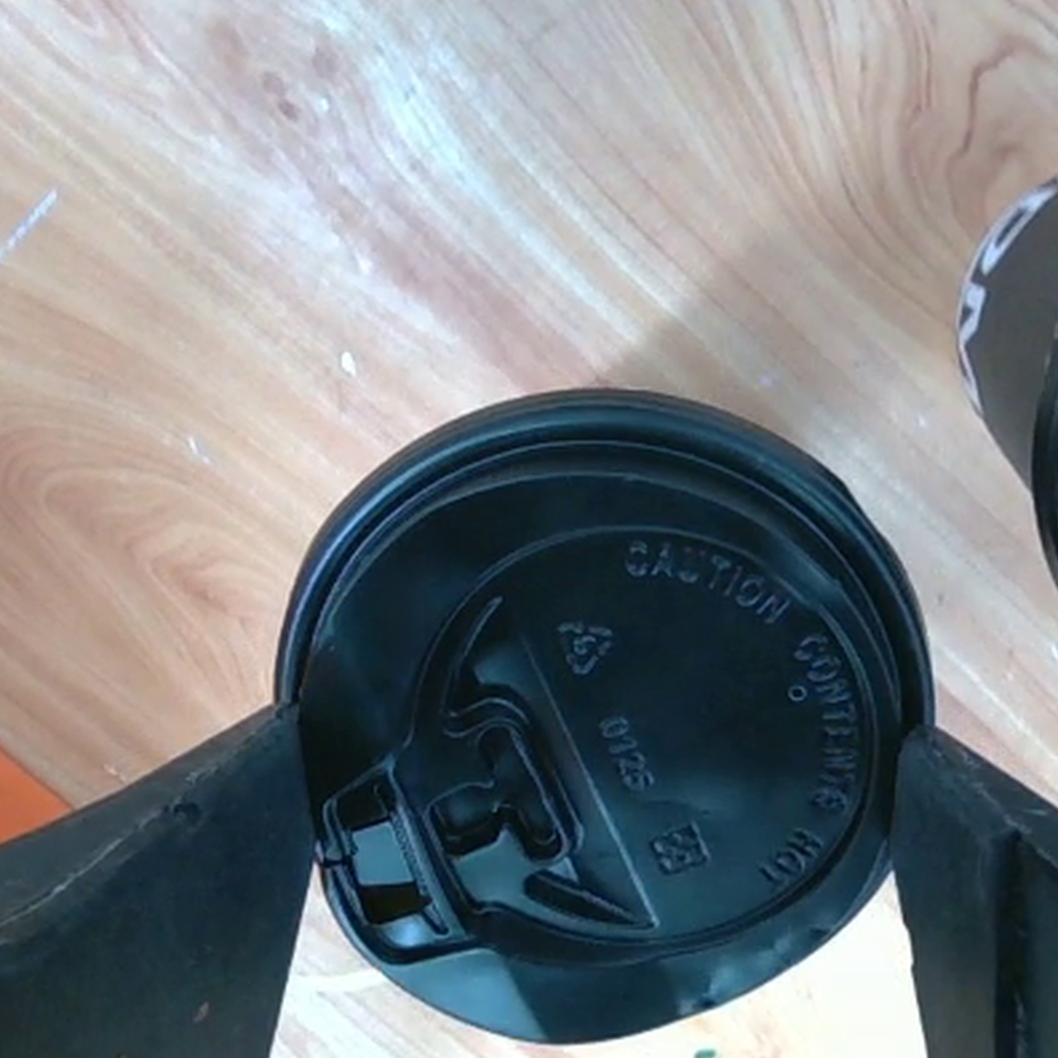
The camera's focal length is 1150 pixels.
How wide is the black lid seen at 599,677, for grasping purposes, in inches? I'd say 3.1 in.
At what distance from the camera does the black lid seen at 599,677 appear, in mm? Its depth is about 137 mm.
